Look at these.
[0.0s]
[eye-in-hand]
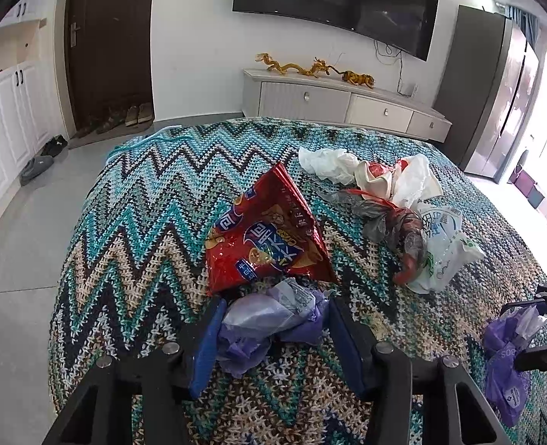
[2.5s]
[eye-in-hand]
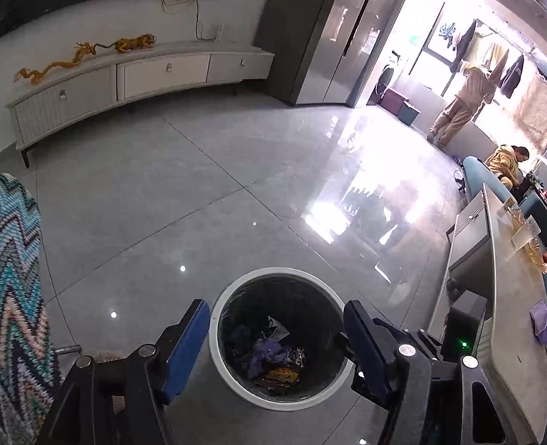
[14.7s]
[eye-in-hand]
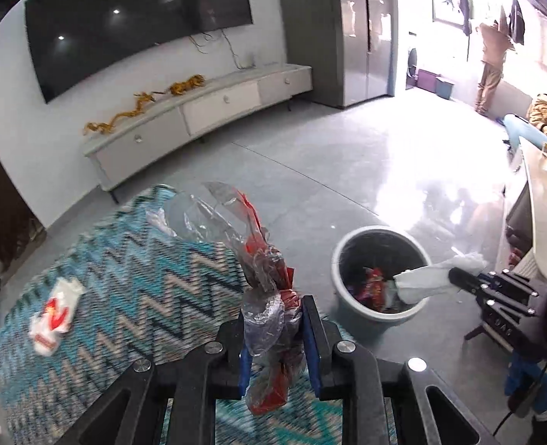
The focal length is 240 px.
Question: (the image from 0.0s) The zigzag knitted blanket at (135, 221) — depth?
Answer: around 16.7 centimetres

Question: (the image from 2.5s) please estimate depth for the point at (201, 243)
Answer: around 71.4 centimetres

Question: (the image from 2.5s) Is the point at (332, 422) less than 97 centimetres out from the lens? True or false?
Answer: true

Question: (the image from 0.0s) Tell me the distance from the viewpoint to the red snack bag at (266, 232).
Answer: around 13.3 centimetres

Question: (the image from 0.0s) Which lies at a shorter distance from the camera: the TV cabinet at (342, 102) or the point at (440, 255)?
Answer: the point at (440, 255)

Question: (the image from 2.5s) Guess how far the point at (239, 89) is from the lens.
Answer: around 172.6 centimetres

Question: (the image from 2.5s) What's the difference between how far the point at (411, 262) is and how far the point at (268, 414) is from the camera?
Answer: around 48.6 centimetres

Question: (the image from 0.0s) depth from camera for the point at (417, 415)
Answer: around 8.3 centimetres

